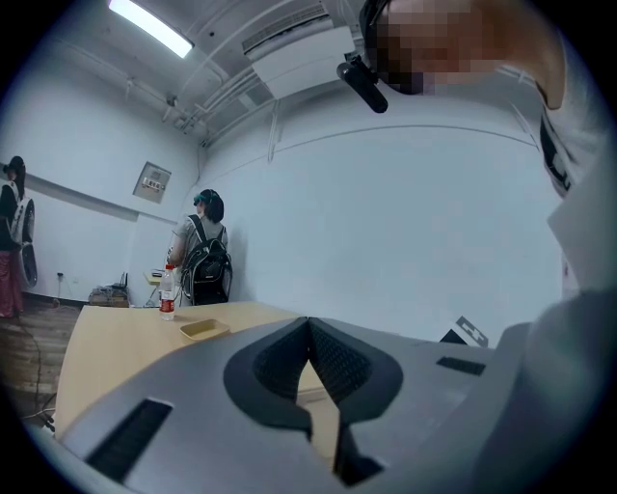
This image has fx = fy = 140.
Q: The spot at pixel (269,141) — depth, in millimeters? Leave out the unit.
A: 1322
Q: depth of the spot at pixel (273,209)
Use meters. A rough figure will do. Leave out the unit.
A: 1.16
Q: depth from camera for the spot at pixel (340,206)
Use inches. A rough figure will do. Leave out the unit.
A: 36
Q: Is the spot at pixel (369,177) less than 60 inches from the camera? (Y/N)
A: Y.
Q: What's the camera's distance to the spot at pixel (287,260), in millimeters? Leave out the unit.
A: 1015
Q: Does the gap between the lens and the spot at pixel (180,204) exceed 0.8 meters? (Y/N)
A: Y.
